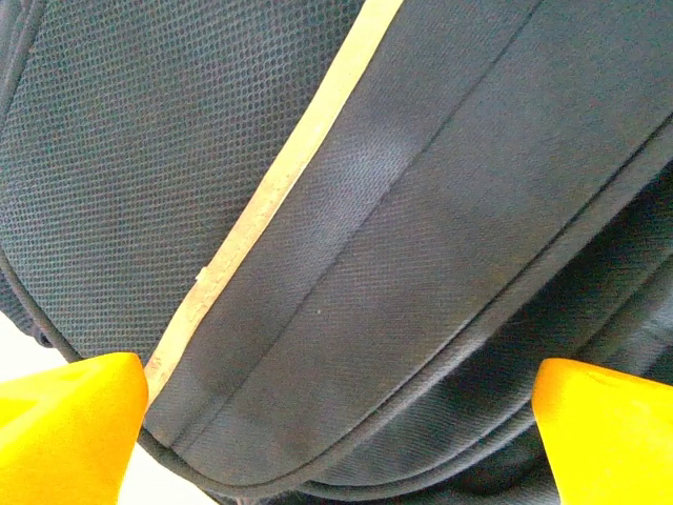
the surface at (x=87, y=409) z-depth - 0.075 metres.
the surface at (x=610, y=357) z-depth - 0.092 metres.
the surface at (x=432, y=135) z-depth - 0.092 metres.
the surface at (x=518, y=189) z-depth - 0.088 metres.
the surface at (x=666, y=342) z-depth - 0.090 metres.
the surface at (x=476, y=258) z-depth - 0.093 metres.
